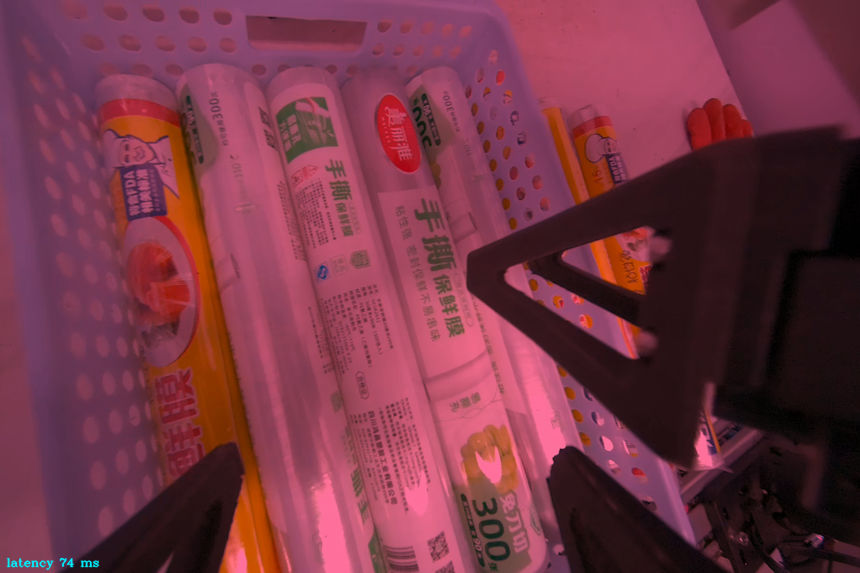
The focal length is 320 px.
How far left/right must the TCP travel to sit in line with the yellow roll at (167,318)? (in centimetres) left 11.1
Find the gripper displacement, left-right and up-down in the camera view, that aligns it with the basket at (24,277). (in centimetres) left 12.5, up 4.1
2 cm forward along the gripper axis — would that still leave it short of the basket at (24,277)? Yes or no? yes
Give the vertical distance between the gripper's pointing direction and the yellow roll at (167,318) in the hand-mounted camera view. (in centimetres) up 0.5
